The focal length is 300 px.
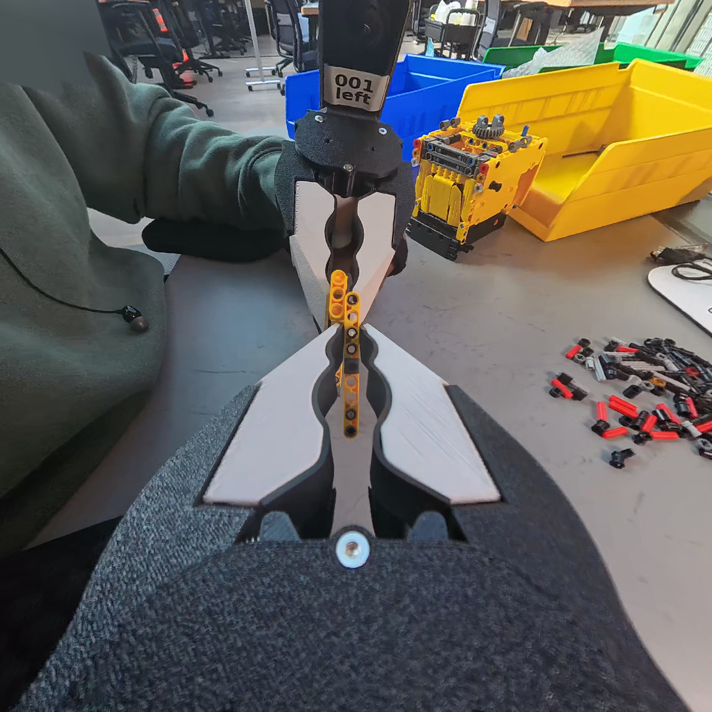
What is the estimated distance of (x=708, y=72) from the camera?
3.244m

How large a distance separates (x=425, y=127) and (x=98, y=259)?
1.470 ft

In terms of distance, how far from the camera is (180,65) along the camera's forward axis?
3626 mm

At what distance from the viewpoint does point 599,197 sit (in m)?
0.306

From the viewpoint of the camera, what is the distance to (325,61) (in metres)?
0.171

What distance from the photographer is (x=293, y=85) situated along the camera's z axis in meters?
0.471

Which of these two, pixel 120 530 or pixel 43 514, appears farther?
pixel 43 514

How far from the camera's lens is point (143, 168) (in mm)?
323

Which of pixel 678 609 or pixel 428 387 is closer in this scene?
pixel 428 387

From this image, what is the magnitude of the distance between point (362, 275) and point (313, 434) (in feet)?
0.397

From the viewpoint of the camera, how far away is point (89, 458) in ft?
0.638

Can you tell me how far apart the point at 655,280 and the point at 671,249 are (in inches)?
2.21

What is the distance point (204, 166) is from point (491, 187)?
0.281m

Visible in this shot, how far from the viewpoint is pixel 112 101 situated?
28.4 cm

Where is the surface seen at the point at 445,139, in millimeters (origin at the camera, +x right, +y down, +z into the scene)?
(87, -209, 288)

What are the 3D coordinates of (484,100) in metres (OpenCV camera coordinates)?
(0.166, -0.330, 0.385)

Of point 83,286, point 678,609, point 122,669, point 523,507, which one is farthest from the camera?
point 83,286

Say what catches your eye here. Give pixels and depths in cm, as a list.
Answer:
- part-built yellow vehicle model [474,185]: 27.0 cm
- block [337,296]: 15.5 cm
- green sleeve [135,161]: 31.5 cm
- grey table [481,327]: 26.4 cm
- yellow bin [616,154]: 26.2 cm
- blue bin [435,88]: 39.8 cm
